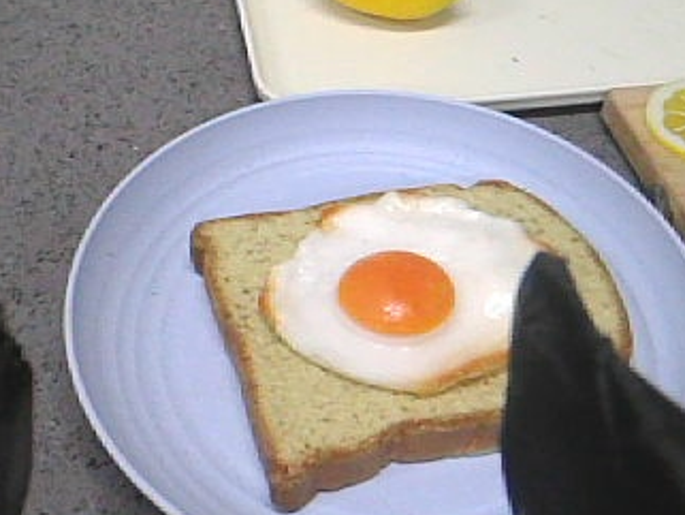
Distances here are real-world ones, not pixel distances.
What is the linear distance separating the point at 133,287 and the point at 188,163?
0.061 meters

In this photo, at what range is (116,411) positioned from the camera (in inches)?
13.61

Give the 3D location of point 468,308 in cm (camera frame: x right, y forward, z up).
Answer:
(4.3, 36.4, -1.7)

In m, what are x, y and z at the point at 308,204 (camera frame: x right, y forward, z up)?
(-0.014, 0.436, 0.022)

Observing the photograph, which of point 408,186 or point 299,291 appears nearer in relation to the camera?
point 299,291

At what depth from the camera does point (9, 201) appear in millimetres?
437

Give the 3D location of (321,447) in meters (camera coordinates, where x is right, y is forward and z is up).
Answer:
(-0.007, 0.337, -0.059)

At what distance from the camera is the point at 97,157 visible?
45.9 centimetres

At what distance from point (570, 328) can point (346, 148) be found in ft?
1.142

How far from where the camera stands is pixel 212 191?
42.7 centimetres

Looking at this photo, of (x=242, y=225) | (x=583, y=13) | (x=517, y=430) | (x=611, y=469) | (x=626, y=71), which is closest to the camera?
(x=611, y=469)

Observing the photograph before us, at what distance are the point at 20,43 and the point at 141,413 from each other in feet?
0.800

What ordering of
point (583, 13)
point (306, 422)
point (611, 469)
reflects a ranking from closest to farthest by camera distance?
point (611, 469), point (306, 422), point (583, 13)

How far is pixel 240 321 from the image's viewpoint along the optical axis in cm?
37.1

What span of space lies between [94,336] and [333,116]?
14.7 centimetres

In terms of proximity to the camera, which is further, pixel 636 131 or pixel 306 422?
pixel 636 131

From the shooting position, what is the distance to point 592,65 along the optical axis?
1.703ft

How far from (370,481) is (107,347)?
101 millimetres

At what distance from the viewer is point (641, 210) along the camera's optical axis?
40.7cm

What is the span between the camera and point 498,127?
0.441m

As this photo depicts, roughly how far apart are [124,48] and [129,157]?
83 mm

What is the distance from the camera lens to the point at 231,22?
0.537m

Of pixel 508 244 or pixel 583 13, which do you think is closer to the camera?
pixel 508 244
